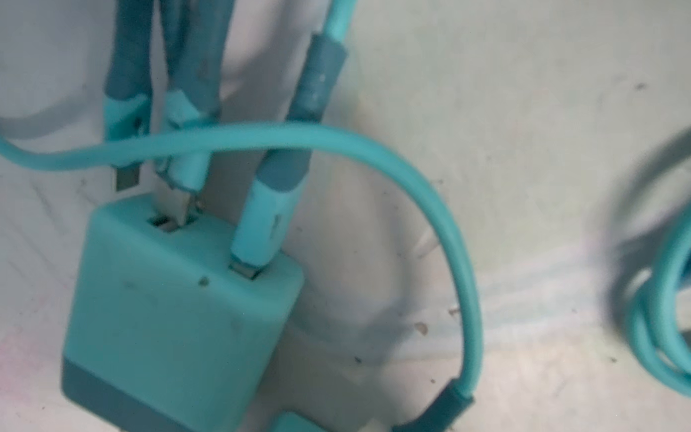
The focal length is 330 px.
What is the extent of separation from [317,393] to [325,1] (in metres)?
0.09

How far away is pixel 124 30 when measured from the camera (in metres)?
0.07

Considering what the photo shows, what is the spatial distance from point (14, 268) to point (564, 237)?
5.73 inches

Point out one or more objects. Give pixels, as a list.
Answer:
- teal cable [314,135]

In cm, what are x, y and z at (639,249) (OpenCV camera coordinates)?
(5.6, 0.7, 7.0)

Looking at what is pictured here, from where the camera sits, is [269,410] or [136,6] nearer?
[136,6]

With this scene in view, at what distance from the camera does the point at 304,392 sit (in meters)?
0.09

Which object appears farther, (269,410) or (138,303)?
(269,410)

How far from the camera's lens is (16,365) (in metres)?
0.10

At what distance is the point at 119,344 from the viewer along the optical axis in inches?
2.50

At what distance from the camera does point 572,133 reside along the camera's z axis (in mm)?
67

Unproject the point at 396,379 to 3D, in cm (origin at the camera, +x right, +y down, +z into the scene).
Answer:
(1.3, 4.0, 8.3)

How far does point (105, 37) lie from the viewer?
7.3 centimetres

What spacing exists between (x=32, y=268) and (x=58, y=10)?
66mm

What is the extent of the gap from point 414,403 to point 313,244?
4.8 centimetres

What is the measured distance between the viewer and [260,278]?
6.7 cm

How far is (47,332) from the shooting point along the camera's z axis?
0.10m
